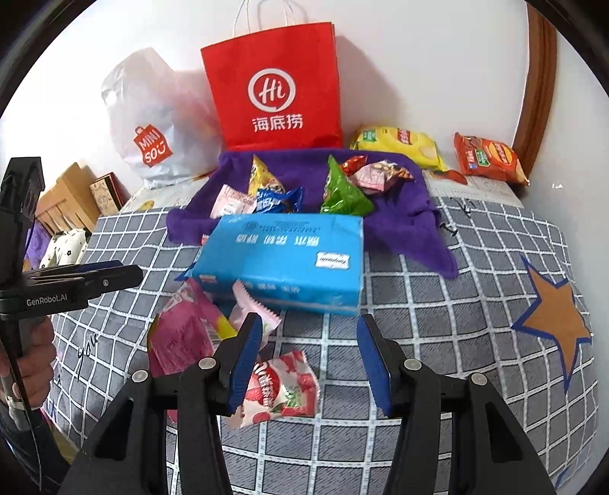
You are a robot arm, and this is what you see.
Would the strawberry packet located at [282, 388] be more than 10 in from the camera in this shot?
No.
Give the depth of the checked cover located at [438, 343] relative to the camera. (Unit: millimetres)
188 mm.
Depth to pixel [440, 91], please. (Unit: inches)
13.6 in.
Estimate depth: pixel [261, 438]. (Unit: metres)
0.145 m.
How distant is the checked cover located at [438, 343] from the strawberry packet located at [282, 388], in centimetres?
14.6 cm.
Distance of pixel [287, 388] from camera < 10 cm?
No.
